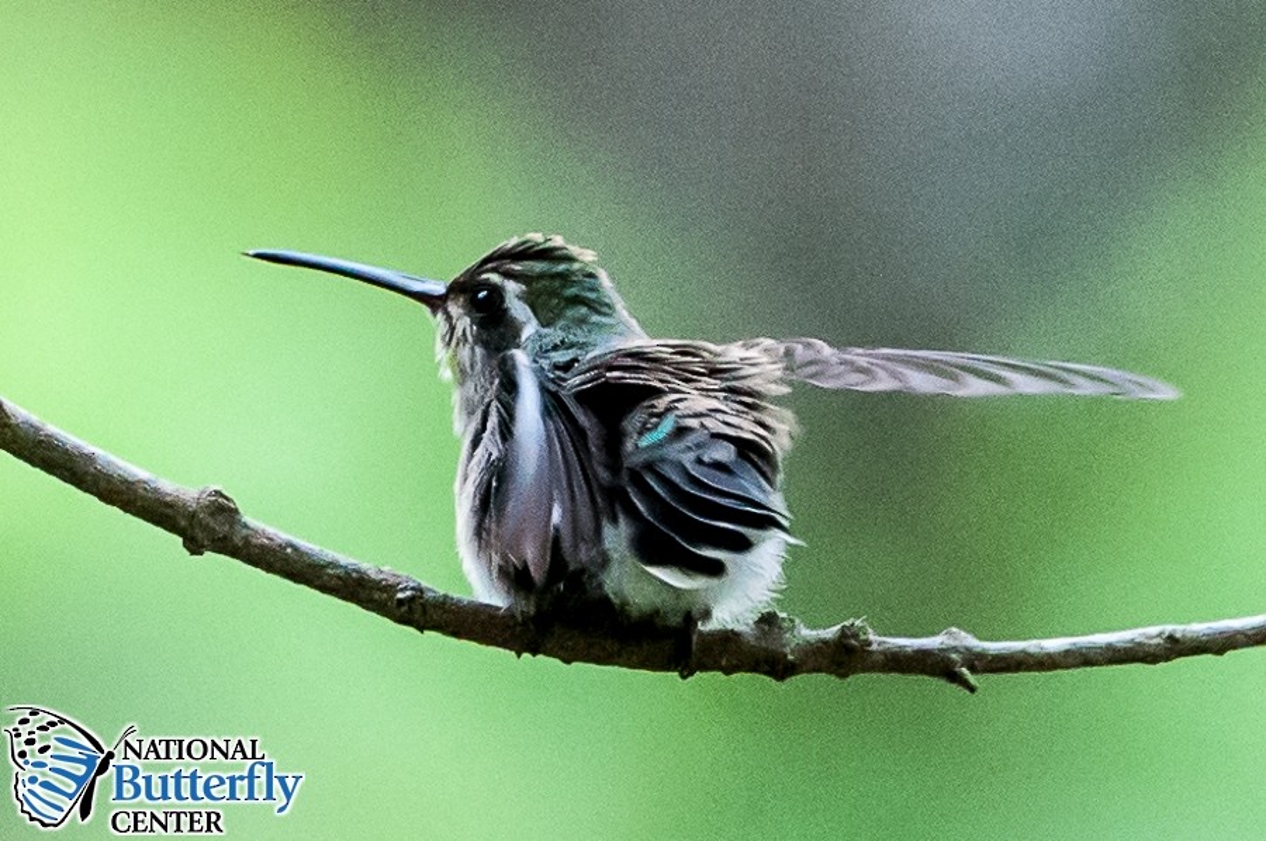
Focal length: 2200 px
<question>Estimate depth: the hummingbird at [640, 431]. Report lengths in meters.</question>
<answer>Approx. 0.207 m.</answer>
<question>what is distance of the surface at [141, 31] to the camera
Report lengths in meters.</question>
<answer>Approx. 0.263 m.</answer>
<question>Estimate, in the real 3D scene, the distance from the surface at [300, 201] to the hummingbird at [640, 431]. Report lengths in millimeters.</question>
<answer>Approx. 73 mm.</answer>
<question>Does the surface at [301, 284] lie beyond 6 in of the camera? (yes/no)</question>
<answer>Yes.</answer>
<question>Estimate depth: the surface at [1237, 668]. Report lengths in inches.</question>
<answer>Approx. 10.4 in.</answer>
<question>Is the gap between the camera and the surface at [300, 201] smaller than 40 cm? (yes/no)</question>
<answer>Yes.</answer>
